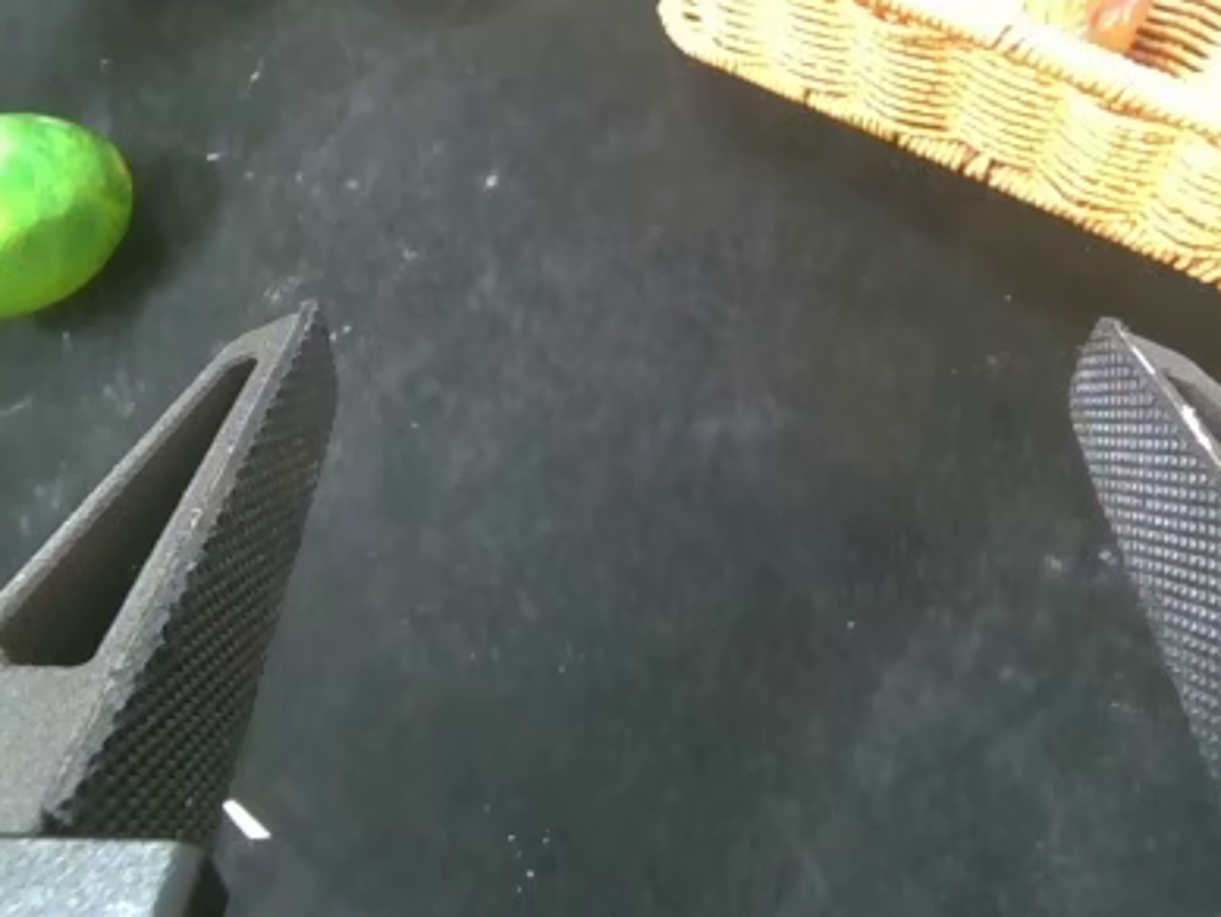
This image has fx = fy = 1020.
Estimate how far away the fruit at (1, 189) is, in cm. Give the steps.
Real size ≈ 6.9 cm
Opposite edges: (1, 114), (1, 321)
Apparent size = 321 - 114 = 207 px
Depth = focal length * real size / apparent size = 1020 * 6.9 / 207 = 34.0 cm
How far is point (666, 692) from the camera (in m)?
0.27
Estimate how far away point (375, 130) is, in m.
0.37
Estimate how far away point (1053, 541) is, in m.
0.26
